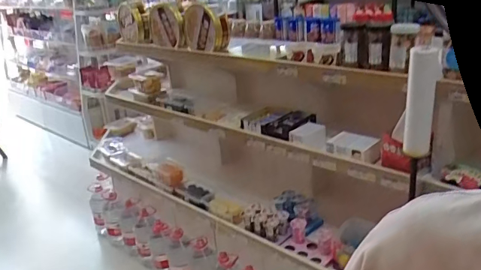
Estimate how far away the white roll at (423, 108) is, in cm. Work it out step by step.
Edge pixels: (427, 46), (417, 158)
True size ≈ 32.3 cm
Size in the image = sqrt((427 - 417)^2 + (158 - 46)^2) = 112 px
Focal length ≈ 440 px
Distance = focal length * true size / size in the image = 440 * 32.3 / 112 = 126.9 cm
